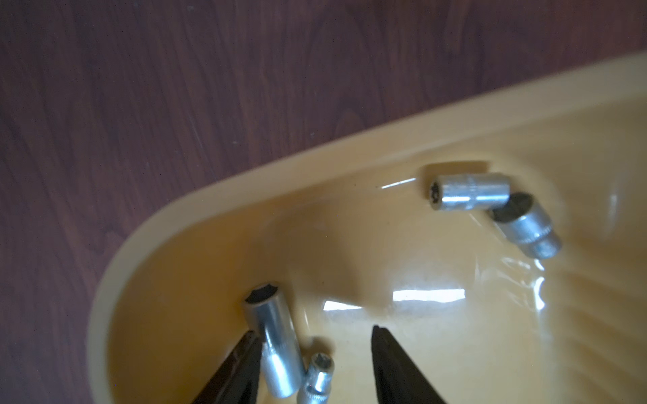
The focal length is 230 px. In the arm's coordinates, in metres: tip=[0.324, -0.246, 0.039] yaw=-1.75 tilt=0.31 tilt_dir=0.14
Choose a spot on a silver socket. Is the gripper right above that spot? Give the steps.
Silver socket: at (461, 191)
Where the gripper would land: (324, 300)
Offset right in the picture ≈ 0.057 m
Offset up in the picture ≈ 0.055 m
Picture right, in the arm's axes = (cos(yaw), sin(yaw)) = (cos(-1.75), sin(-1.75)) = (-0.178, -0.984)
Picture up, in the arm's axes = (-sin(yaw), cos(yaw)) = (0.984, -0.178)
Move = offset right · picture right + offset up · picture up = 0.057 · (-0.178, -0.984) + 0.055 · (0.984, -0.178) = (0.044, -0.066) m
Goal = tip + move = (0.324, -0.246) + (0.044, -0.066) = (0.368, -0.312) m
Distance to move = √(0.044² + (-0.066)²) = 0.079 m
Lined up (within 0.02 m)? 0.079 ≥ 0.02, so no
